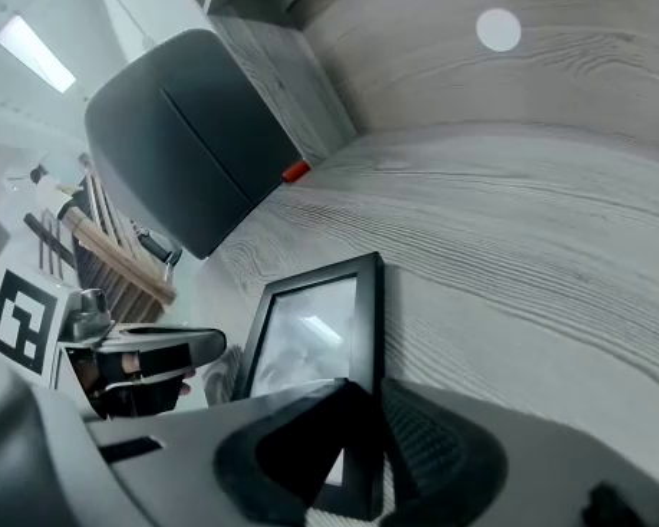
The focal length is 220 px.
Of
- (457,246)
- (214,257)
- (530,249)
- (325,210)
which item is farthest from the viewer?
(214,257)

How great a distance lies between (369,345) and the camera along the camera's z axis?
11.1cm

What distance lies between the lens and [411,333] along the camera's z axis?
11.2cm

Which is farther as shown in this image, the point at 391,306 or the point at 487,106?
the point at 487,106

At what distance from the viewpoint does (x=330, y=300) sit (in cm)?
15.1

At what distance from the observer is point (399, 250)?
0.515ft

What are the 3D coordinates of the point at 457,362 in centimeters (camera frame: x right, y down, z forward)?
(6.2, 4.9, 8.9)

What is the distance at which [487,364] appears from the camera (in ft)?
0.26

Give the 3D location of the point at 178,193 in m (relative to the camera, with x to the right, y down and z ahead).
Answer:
(-0.321, -0.149, 0.414)

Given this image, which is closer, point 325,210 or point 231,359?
point 231,359

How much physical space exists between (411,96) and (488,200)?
24.6 cm

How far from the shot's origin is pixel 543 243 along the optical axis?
0.310 ft

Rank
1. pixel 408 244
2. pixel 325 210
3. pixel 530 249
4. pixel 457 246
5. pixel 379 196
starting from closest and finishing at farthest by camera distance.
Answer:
pixel 530 249 → pixel 457 246 → pixel 408 244 → pixel 379 196 → pixel 325 210

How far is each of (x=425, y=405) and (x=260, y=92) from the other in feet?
1.47

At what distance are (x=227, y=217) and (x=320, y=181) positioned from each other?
11.65 inches

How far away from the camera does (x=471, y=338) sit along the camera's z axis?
3.62 inches

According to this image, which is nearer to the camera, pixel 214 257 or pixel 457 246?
pixel 457 246

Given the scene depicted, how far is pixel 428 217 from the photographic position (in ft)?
0.53

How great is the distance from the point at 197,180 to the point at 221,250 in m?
0.18

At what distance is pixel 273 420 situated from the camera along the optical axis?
2.51 inches

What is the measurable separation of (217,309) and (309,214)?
0.17m

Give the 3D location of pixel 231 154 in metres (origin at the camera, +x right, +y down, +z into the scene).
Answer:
(-0.226, -0.246, 0.457)

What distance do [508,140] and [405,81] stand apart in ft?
0.60
